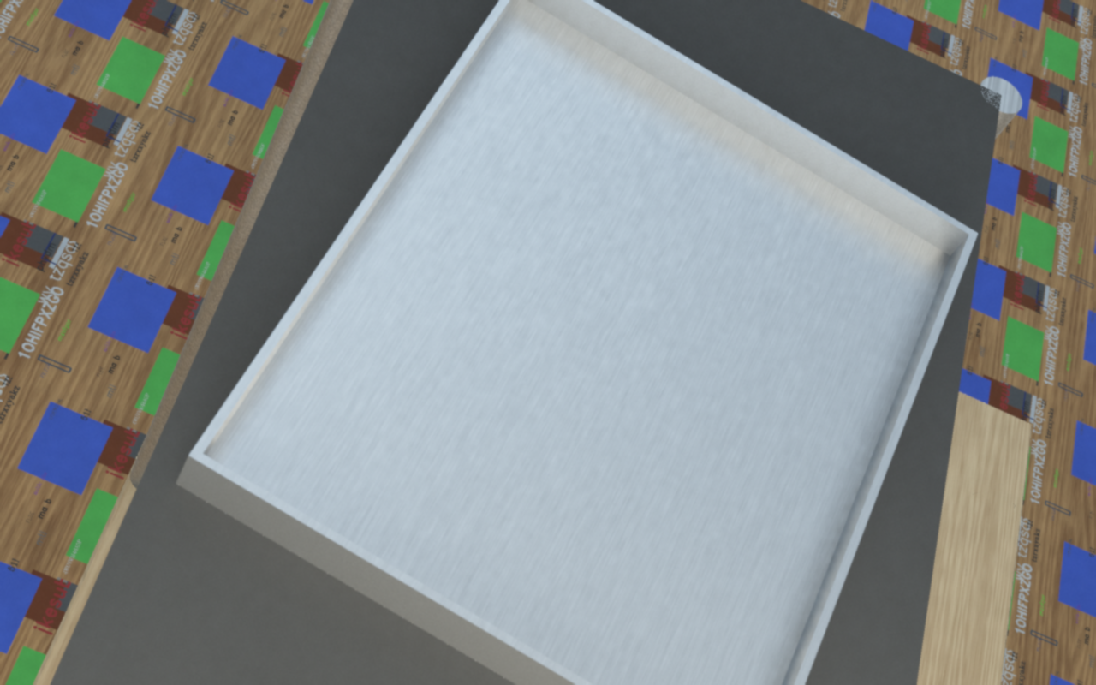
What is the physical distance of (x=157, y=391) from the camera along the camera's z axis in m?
2.406

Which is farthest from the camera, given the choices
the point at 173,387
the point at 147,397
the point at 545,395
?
the point at 147,397

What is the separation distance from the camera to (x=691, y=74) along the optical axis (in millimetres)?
919

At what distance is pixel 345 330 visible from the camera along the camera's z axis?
31.31 inches

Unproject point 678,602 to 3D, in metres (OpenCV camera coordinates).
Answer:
(0.047, 0.093, 0.782)

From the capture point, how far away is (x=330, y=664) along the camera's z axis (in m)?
0.721

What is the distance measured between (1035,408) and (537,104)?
2102 mm

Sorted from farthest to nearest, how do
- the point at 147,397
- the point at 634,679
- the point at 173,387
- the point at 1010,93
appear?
the point at 147,397, the point at 173,387, the point at 1010,93, the point at 634,679

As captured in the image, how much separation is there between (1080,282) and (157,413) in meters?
1.974

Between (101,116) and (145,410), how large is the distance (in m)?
0.407

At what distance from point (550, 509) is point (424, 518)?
0.049 m

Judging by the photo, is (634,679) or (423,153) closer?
(634,679)

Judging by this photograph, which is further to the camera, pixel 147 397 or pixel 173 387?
pixel 147 397

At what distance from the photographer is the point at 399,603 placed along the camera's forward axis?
2.414 ft

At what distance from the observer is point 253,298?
0.792 meters

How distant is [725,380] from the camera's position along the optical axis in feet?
2.783

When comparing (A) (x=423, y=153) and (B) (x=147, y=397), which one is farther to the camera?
(B) (x=147, y=397)

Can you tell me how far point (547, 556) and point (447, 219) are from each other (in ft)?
0.482

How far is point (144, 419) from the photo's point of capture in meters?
2.380

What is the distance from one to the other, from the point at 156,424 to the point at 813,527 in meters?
0.633

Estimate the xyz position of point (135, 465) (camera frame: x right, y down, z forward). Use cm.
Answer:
(-26.4, 7.9, 139.9)

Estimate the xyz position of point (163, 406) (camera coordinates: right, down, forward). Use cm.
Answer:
(-23.6, 3.9, 133.9)

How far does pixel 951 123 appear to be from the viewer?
98.6 cm
